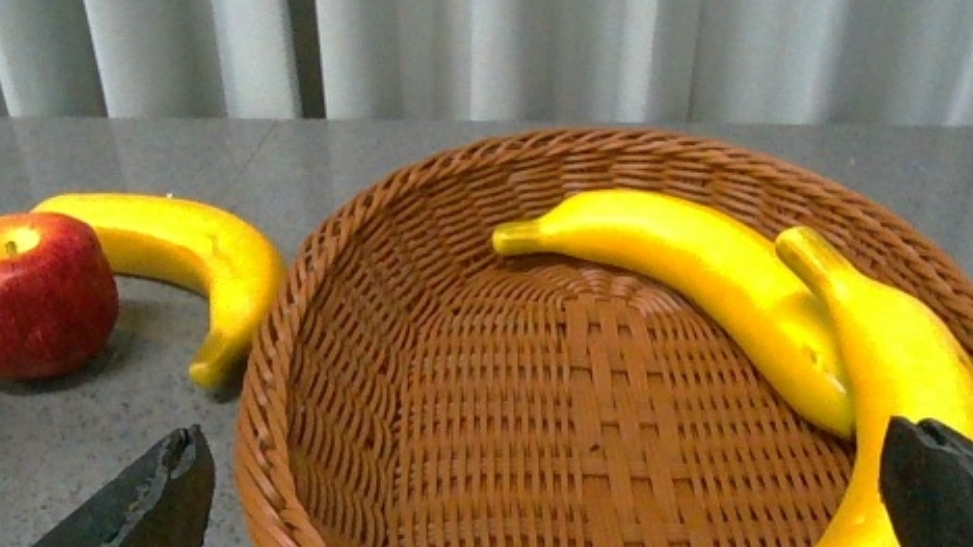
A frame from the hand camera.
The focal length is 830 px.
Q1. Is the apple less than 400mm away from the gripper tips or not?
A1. yes

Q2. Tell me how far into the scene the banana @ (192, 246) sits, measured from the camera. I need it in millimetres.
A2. Along the camera's viewing axis, the banana @ (192, 246) is 394mm out.

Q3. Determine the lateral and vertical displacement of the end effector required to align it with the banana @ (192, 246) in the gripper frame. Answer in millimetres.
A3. In the tool frame, pointing the fingers straight at the banana @ (192, 246) calls for a shift of 134mm to the left and 123mm down.

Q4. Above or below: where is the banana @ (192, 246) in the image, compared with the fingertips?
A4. The banana @ (192, 246) appears above the fingertips in the image.

